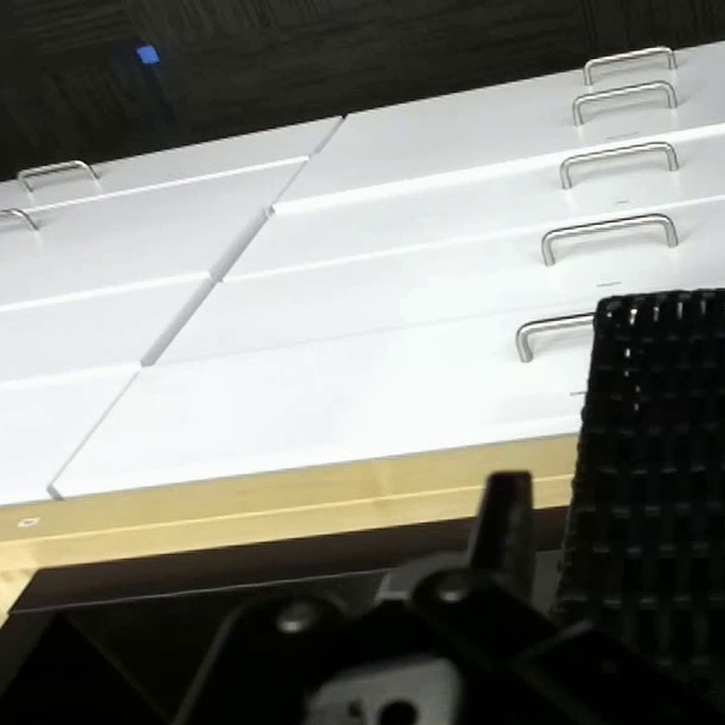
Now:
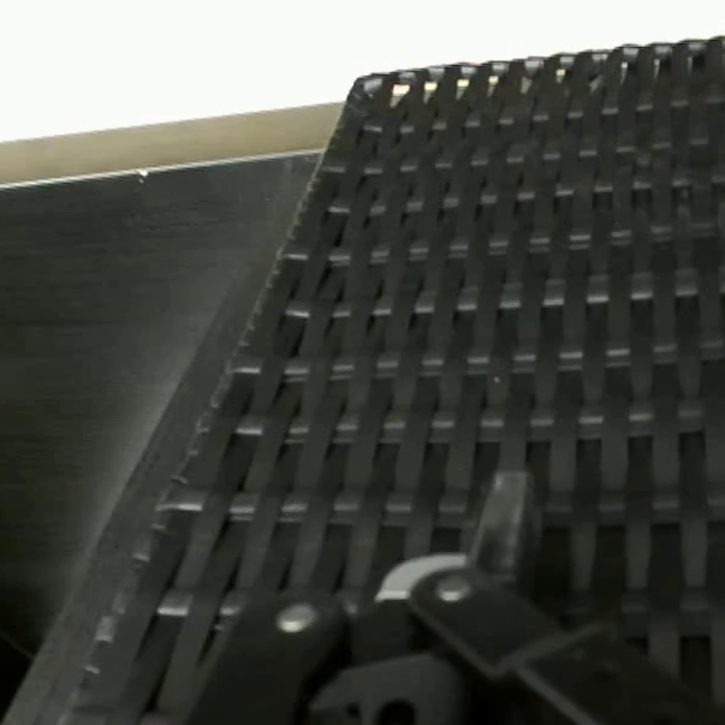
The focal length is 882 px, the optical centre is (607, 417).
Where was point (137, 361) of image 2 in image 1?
hidden
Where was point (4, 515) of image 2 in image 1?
out of view
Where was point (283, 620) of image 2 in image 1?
on the gripper
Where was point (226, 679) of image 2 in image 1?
on the gripper
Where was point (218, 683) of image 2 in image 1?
on the gripper
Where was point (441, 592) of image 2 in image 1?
on the gripper
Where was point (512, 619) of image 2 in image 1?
on the gripper
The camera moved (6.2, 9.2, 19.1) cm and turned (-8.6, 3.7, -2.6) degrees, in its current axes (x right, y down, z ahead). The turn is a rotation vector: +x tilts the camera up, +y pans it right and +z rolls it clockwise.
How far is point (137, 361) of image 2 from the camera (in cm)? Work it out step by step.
Match in image 1: hidden, so can't triangulate
Estimated depth ≈ 40.6 cm
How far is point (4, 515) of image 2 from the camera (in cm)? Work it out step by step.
Match in image 1: out of view, so can't triangulate
Estimated depth ≈ 50.6 cm
